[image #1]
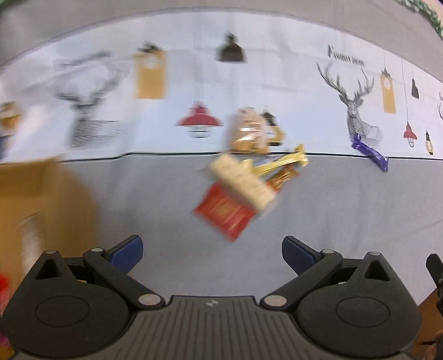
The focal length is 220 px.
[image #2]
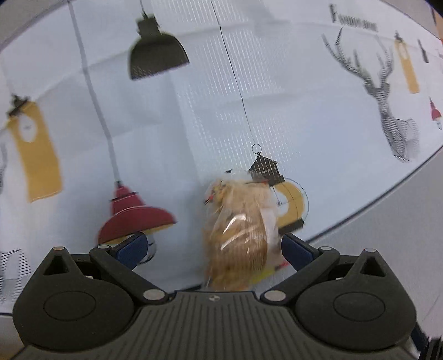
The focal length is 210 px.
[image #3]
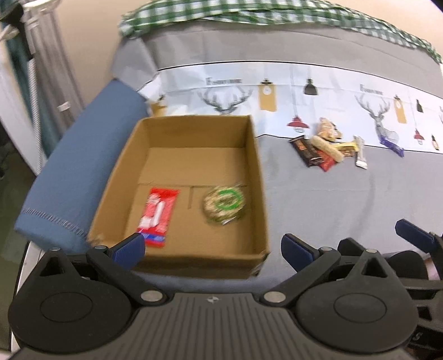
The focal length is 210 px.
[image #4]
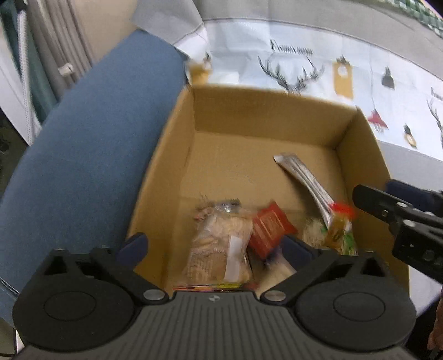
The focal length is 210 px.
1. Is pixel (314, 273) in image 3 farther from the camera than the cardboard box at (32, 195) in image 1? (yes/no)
no
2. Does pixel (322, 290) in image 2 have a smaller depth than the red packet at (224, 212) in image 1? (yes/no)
yes
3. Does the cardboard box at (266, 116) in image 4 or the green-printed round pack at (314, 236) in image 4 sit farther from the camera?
the cardboard box
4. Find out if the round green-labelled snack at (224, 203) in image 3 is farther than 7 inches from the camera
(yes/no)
yes
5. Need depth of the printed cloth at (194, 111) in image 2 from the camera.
7.0 inches
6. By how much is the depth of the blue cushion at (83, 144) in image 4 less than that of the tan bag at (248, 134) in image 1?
6.4 inches
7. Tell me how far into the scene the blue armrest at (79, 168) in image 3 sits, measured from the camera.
13.9 inches
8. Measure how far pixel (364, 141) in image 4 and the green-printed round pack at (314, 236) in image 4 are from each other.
6.3 inches
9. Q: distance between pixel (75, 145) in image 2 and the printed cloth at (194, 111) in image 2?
4.8 inches
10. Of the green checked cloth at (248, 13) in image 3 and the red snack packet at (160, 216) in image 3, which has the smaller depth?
the red snack packet
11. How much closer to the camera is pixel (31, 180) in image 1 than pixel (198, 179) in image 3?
10.9 inches
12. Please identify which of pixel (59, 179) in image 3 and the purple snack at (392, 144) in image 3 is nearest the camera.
pixel (59, 179) in image 3
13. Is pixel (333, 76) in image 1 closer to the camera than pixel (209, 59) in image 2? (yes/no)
no
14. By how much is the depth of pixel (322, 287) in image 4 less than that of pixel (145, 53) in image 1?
12.2 inches
